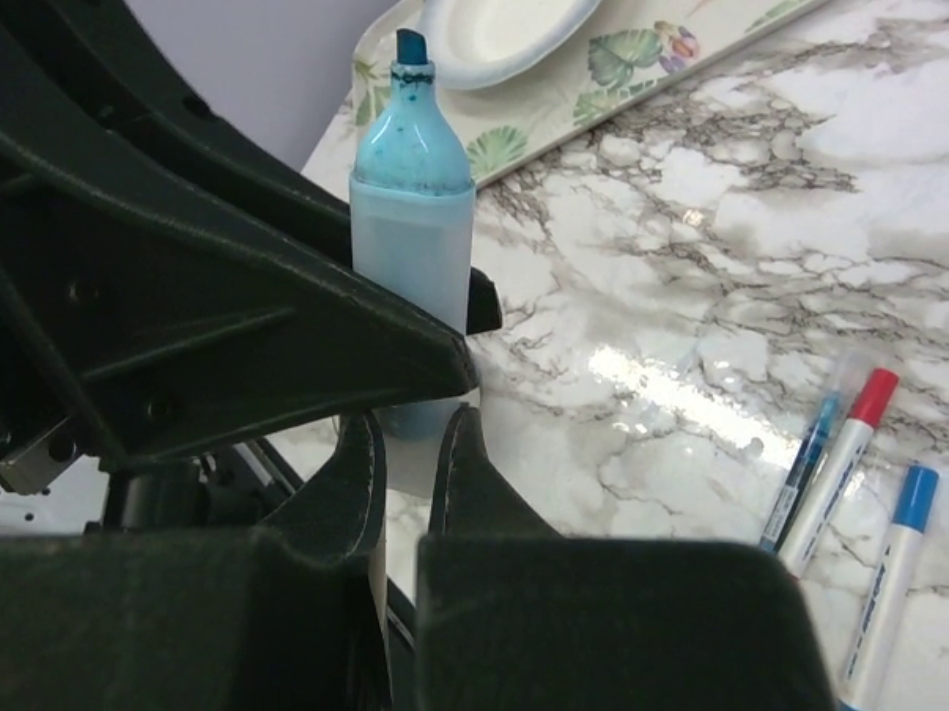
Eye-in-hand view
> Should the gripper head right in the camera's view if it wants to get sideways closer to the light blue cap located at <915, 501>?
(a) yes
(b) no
(a)
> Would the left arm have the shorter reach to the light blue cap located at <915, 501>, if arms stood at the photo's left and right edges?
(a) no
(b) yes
(a)
